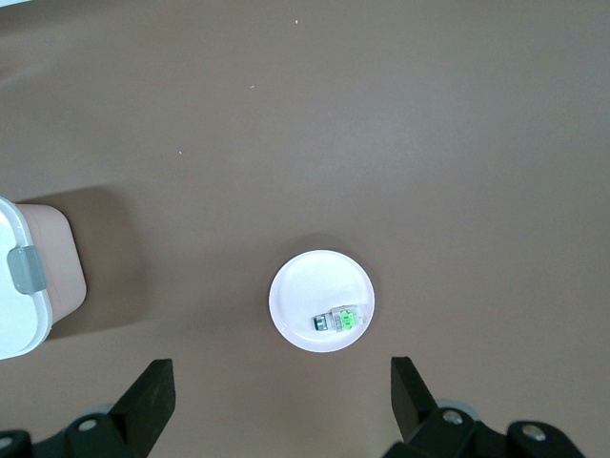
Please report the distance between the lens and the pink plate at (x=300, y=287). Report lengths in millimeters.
654
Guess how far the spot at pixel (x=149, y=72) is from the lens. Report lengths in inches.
24.4
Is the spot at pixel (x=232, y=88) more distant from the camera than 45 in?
No
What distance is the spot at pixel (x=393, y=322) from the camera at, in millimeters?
663
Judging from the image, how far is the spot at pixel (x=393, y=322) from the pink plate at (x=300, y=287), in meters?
0.178
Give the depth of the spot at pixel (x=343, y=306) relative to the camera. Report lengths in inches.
25.7
